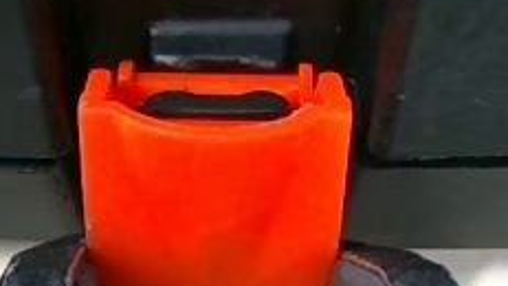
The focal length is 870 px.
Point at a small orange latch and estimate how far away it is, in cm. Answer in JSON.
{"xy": [214, 172], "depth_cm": 9.4}
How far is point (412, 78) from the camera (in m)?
0.085
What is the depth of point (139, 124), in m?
0.092
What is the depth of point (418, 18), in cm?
8.1
